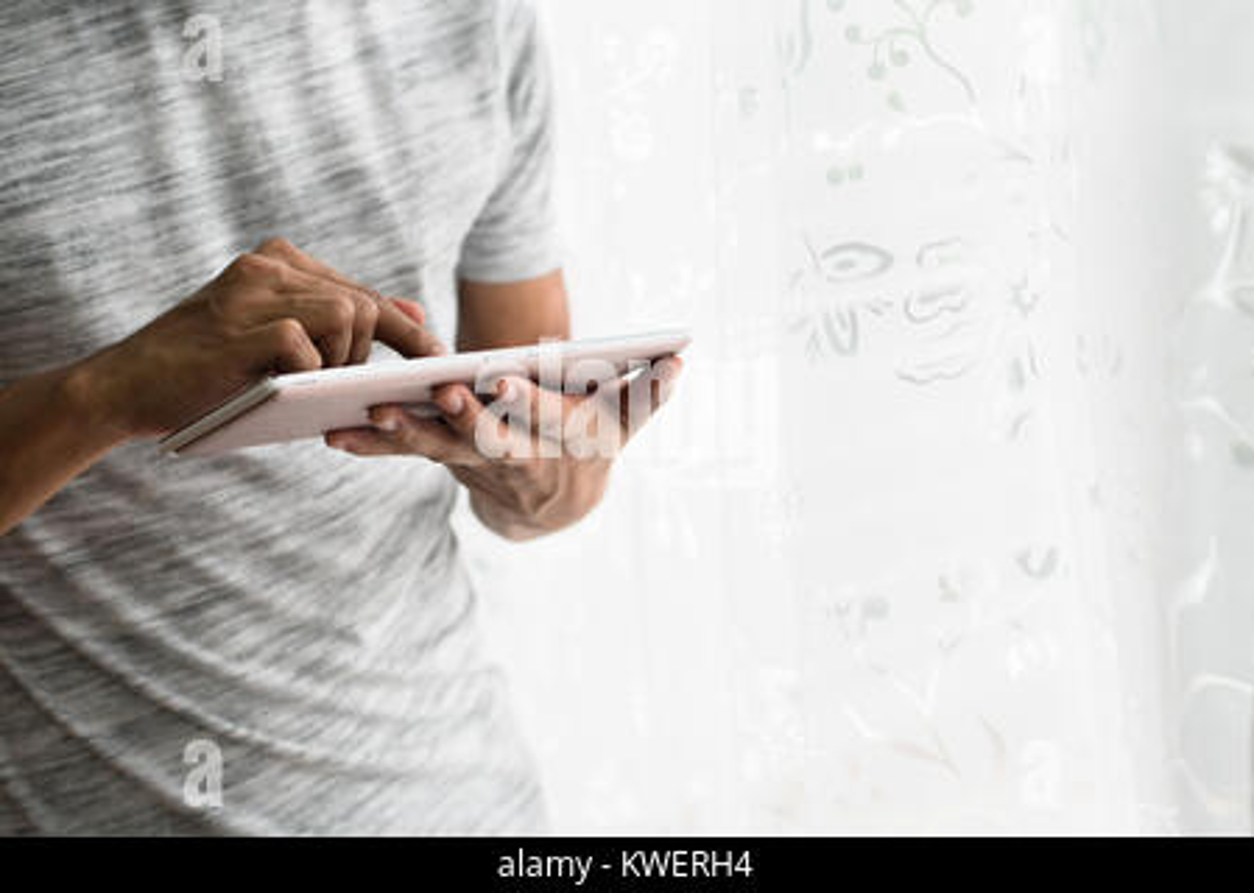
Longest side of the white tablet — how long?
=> I'd guess 240mm.
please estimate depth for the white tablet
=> About 908mm.
